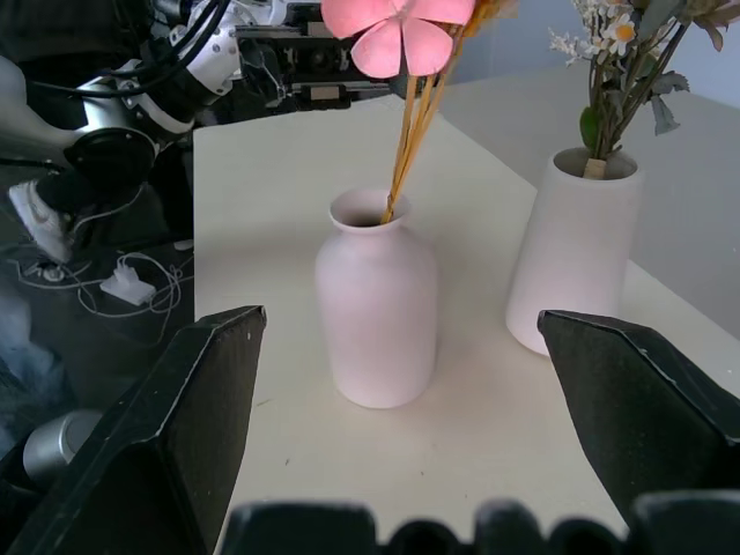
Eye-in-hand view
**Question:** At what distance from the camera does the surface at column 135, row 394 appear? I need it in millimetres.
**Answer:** 62mm

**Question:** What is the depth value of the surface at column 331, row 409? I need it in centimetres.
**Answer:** 31.1cm

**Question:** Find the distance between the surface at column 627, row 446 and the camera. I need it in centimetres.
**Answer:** 7.3cm

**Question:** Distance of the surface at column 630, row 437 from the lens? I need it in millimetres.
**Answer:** 72mm

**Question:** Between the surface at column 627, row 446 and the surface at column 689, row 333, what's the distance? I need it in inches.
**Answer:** 13.6in

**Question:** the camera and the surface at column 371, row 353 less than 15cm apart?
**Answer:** no

